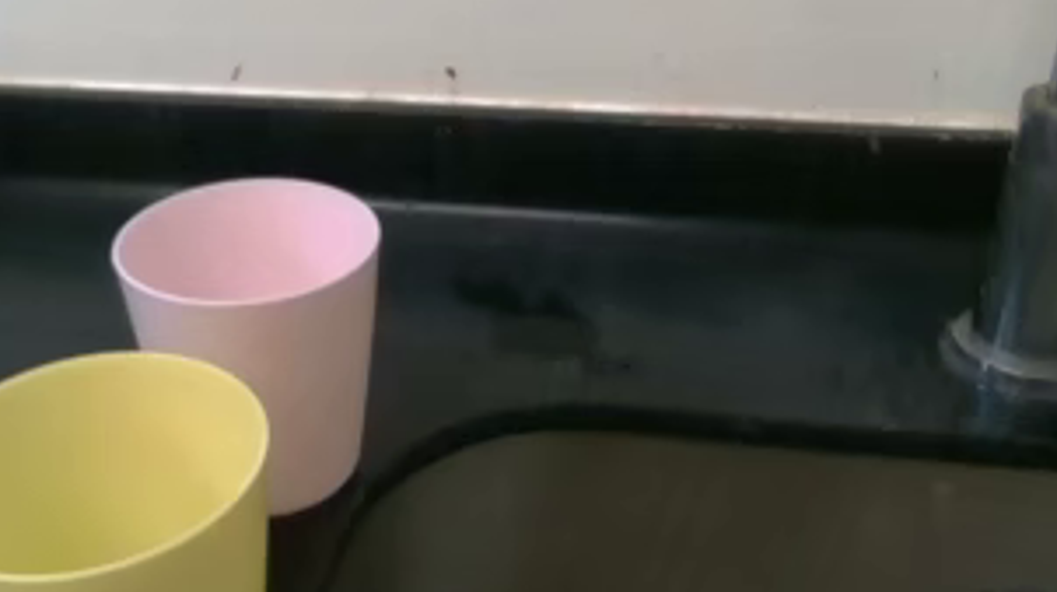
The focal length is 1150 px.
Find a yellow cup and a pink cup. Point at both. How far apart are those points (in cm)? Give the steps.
Yellow cup: at (82, 485), depth ≈ 28.1 cm
Pink cup: at (246, 257), depth ≈ 36.9 cm
Gap in the image plane ≈ 6.0 cm
Depth gap = 36.9 - 28.1 = 8.8 cm
Straight-line distance = √(gap in the image plane² + depth gap²) = √(6.0² + 8.8²) = 10.7 cm
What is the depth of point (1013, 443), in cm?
36.9
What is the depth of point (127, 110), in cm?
53.7
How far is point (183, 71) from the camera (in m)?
0.541
